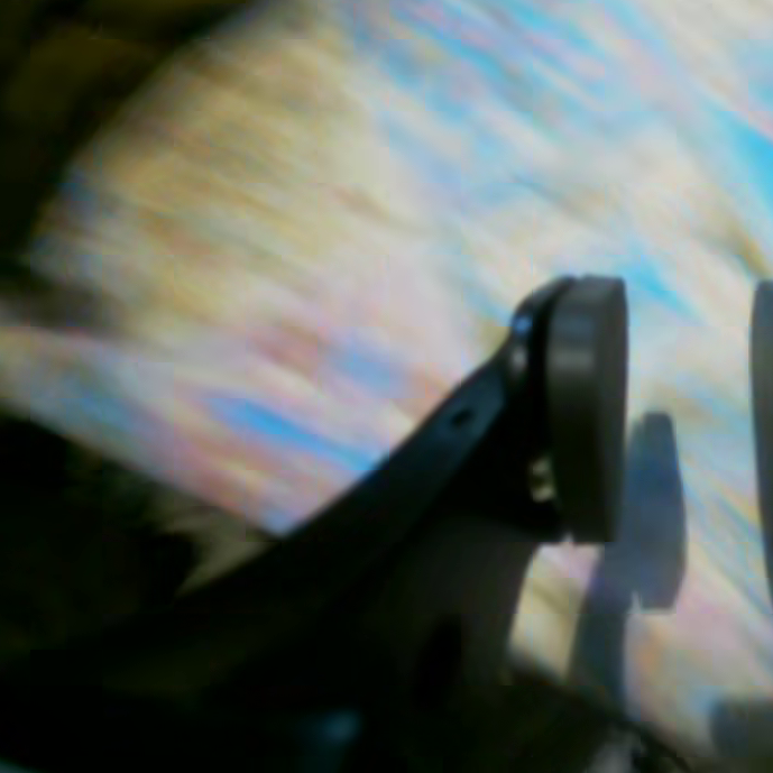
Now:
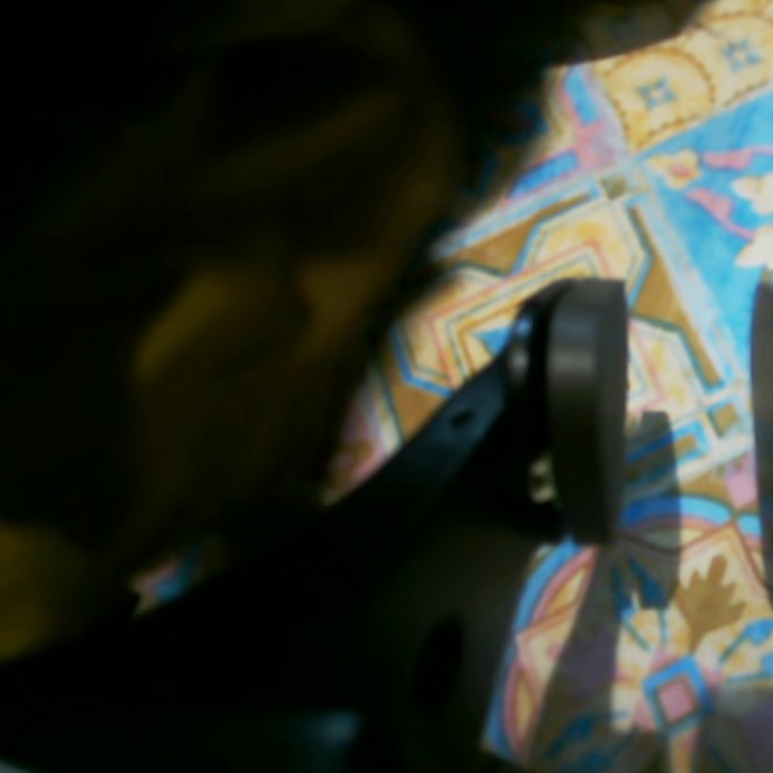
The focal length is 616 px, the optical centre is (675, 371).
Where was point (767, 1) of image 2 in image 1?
out of view
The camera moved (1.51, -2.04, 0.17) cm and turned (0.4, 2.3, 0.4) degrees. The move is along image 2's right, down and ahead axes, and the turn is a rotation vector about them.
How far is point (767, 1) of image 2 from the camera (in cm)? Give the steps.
Match in image 1: out of view, so can't triangulate
Depth by eye ≈ 18.9 cm
